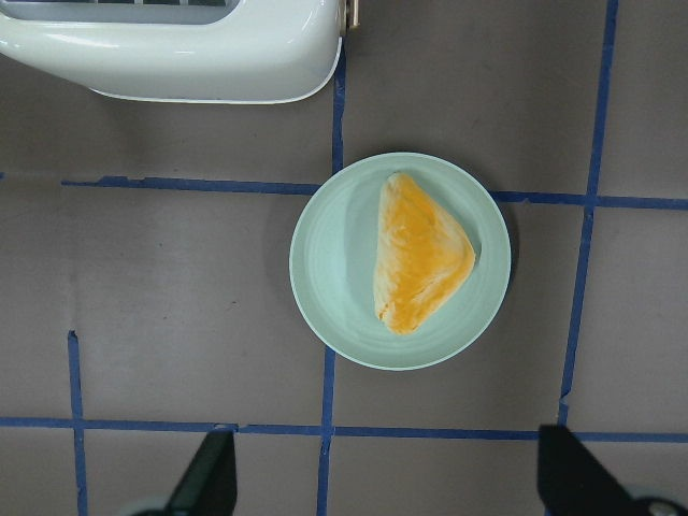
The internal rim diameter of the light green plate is 19 cm.
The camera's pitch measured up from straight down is 10°.
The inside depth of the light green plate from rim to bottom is 2 cm.
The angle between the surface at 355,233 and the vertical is 89°.
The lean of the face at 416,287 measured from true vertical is 71°.
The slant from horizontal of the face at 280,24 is 12°.
